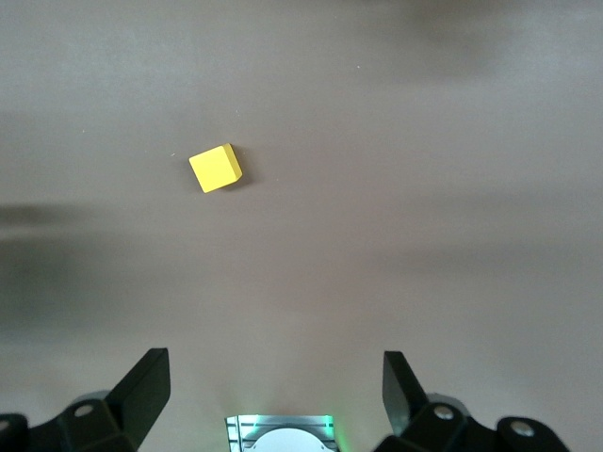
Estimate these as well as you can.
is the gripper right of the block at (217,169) yes
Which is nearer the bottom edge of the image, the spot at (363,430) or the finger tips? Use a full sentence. The spot at (363,430) is closer to the bottom edge than the finger tips.
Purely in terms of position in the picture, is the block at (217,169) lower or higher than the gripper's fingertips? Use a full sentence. In the picture, the block at (217,169) appears higher than the gripper's fingertips.
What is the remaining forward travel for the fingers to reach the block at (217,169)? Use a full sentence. The gripper's remaining advance to be level with the block at (217,169) is 12.9 inches.
